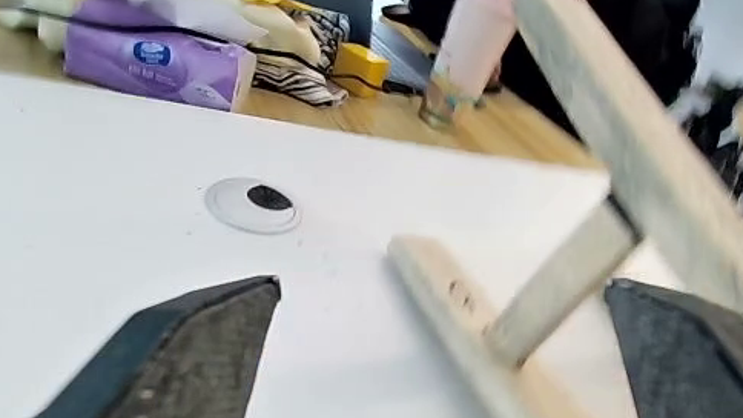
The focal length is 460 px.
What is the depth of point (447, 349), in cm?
26.0
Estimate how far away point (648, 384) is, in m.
0.081
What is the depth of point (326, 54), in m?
0.538
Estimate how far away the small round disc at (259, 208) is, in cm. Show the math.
Actual size: about 6.1 cm
Edge pixels: (209, 188), (297, 224)
Size in the image = sqrt((297 - 209)^2 + (224 - 188)^2) = 95 px
Distance from the camera = focal length * actual size / size in the image = 460 * 6.1 / 95 = 29.5 cm
